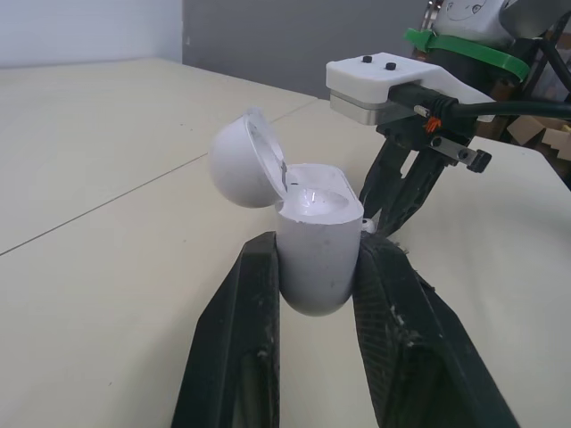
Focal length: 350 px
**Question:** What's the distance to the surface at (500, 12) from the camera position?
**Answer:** about 19.1 cm

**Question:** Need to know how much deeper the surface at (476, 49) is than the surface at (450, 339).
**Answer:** about 13.5 cm

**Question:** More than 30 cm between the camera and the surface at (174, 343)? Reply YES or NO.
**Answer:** NO

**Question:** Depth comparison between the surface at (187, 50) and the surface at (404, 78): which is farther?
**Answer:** the surface at (187, 50)

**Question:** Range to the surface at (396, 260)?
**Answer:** about 7.5 cm

